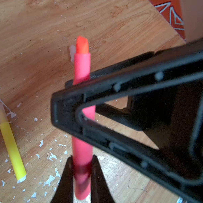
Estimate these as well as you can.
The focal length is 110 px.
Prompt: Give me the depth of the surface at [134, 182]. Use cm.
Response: 25.9

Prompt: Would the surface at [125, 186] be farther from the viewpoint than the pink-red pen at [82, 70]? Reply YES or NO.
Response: YES.

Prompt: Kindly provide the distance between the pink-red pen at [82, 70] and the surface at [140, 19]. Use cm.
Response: 42.1

